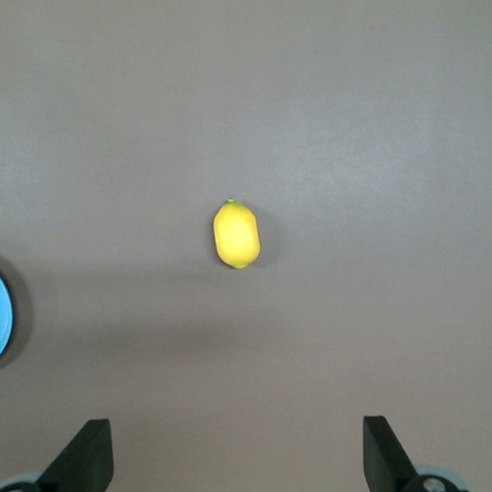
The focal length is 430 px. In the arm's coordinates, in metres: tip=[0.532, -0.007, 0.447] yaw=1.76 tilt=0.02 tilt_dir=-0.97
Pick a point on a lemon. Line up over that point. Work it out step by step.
Lemon: at (236, 221)
Where the gripper would land: (262, 270)
Gap right in the image ≈ -0.030 m
Gap up in the image ≈ 0.070 m
Image right, in the arm's axes = (cos(yaw), sin(yaw)) = (cos(1.76), sin(1.76)) = (-0.188, 0.982)
Image up, in the arm's axes = (-sin(yaw), cos(yaw)) = (-0.982, -0.188)
Move = gap right * image right + gap up * image up = -0.030 * (-0.188, 0.982) + 0.070 * (-0.982, -0.188) = (-0.063, -0.043) m
Goal = tip + move = (0.532, -0.007) + (-0.063, -0.043) = (0.469, -0.050) m
Length of the move = sqrt((-0.063)^2 + (-0.043)^2) = 0.076 m
Lined up before the move (within 0.02 m)? 0.076 >= 0.02, so no
